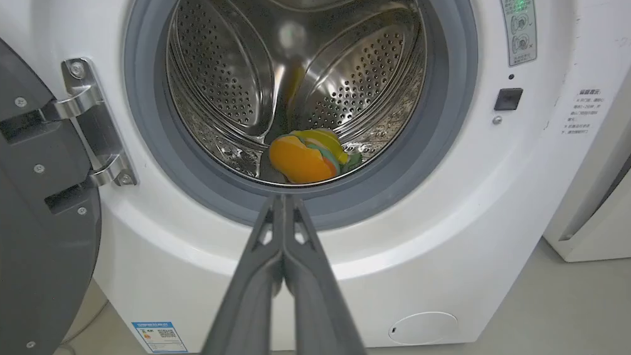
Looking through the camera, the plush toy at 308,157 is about 59.1 centimetres away.
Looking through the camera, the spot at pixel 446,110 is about 32.4 centimetres away.
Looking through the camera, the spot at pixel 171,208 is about 37.2 centimetres away.
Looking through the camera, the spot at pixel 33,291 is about 26.9 centimetres away.
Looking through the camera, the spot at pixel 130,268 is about 39.7 centimetres away.
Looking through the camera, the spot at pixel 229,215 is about 38.3 centimetres away.
